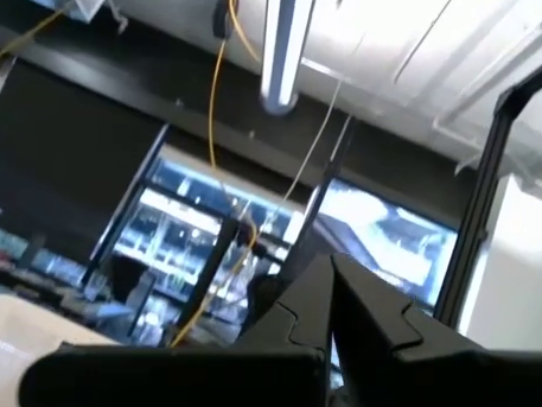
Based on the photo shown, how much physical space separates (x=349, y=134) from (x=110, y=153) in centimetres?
184.2

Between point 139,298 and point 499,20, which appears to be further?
point 139,298

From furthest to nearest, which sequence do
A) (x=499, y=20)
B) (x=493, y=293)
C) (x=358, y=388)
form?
1. (x=493, y=293)
2. (x=499, y=20)
3. (x=358, y=388)

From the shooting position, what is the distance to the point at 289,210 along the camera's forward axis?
9.541 ft

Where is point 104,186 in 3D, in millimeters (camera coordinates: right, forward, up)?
(-1239, 2915, 124)

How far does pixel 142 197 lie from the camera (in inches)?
114.87

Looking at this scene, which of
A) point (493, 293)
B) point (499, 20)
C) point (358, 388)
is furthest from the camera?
point (493, 293)

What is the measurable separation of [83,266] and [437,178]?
2.701 metres

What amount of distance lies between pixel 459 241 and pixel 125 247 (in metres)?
2.537

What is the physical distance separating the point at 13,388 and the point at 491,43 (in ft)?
7.357

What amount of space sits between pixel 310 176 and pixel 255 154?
17.69 inches

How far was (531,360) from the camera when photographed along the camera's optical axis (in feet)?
0.107

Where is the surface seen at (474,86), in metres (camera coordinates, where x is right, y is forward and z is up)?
(1.165, 2.135, 0.670)

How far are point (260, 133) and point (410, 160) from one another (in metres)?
1.188

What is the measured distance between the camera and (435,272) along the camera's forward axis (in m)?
2.801

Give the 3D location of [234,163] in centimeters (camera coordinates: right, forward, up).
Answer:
(-28.0, 298.2, 31.0)

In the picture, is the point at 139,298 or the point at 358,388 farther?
the point at 139,298

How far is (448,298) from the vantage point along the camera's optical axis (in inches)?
29.79

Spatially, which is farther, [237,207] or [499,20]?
[237,207]

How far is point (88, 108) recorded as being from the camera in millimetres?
3049

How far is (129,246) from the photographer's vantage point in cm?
284.9

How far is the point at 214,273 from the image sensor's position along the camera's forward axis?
4.386 feet

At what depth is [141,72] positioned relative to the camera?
10.097 ft
